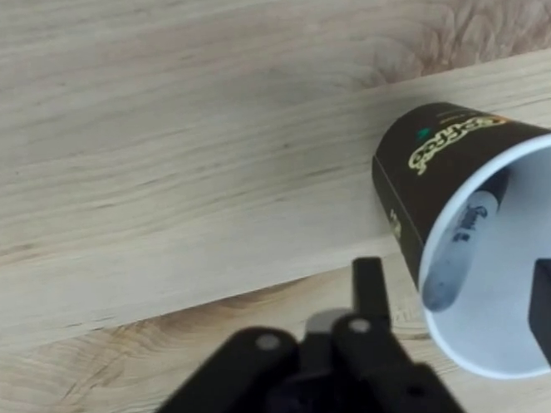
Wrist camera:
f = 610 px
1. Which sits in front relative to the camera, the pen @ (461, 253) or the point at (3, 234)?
the pen @ (461, 253)
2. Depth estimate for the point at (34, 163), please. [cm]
26.7 centimeters
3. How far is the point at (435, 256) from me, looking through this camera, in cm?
18.3 centimeters
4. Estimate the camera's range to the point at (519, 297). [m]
0.230 meters
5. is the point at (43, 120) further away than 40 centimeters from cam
no
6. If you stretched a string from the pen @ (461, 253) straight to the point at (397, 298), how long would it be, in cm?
12.7 centimeters
